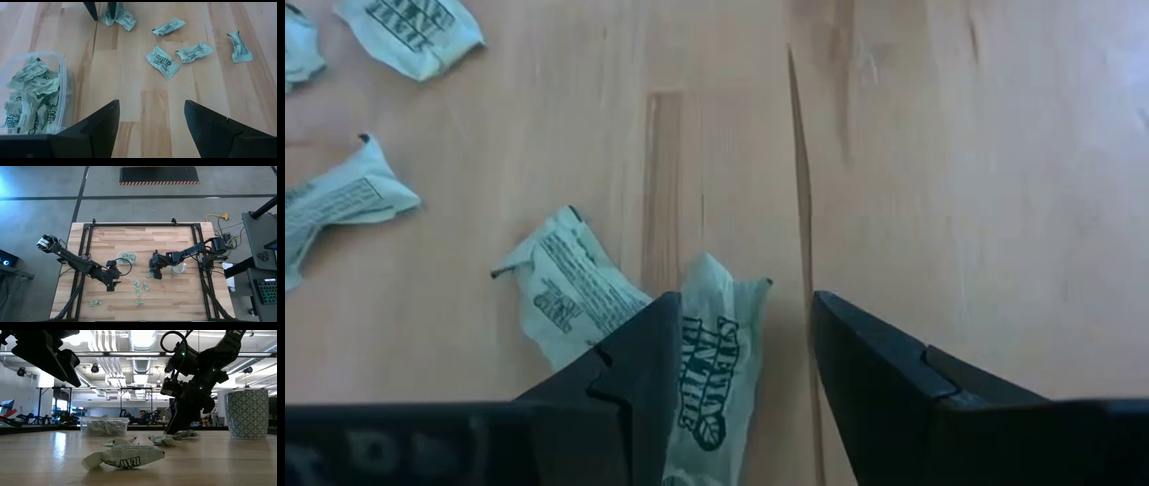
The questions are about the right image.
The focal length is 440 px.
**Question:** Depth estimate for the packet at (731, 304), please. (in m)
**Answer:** 0.11 meters.

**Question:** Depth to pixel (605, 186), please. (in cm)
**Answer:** 13 centimeters.

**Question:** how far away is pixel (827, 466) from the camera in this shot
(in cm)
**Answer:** 10 centimeters.

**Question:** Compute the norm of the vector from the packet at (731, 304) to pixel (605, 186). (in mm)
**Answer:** 50 millimeters.

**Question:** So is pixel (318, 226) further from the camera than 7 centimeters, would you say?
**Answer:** Yep.

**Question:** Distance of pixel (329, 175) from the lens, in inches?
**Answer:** 5 inches.

